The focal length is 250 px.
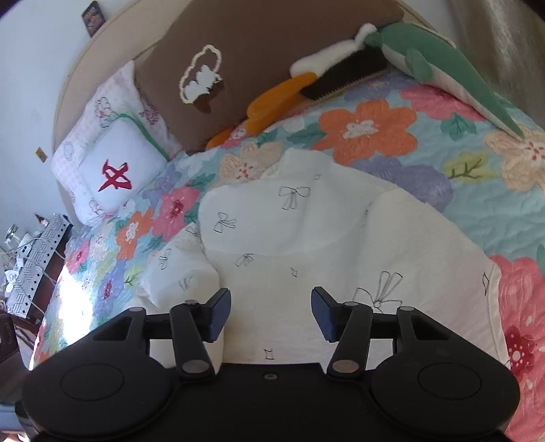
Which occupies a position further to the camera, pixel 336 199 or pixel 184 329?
pixel 336 199

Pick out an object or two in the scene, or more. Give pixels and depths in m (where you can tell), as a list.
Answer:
- garment (307,238): 0.248 m
- cluttered bedside table (31,265)
- brown cushion (259,58): 0.432 m

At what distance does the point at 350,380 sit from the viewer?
0.171 feet

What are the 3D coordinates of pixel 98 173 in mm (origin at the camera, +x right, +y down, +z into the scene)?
(-556, -206, 669)

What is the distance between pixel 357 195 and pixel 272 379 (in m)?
0.198

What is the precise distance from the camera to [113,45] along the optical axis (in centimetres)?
50.3

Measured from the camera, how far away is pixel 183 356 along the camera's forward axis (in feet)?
0.198

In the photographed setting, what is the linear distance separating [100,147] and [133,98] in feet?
0.600

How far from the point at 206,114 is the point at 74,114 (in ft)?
2.043

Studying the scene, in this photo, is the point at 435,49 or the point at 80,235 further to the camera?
the point at 80,235

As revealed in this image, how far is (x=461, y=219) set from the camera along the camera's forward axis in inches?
7.64

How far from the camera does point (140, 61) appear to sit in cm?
54.4

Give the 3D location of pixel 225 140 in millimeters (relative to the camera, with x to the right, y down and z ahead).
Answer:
(-108, -236, 584)

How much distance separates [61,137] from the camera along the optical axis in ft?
2.376

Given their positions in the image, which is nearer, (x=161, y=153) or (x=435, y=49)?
(x=435, y=49)

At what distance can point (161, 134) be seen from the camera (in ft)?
2.214

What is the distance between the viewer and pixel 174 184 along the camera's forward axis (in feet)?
1.920

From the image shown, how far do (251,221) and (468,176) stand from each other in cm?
25.8
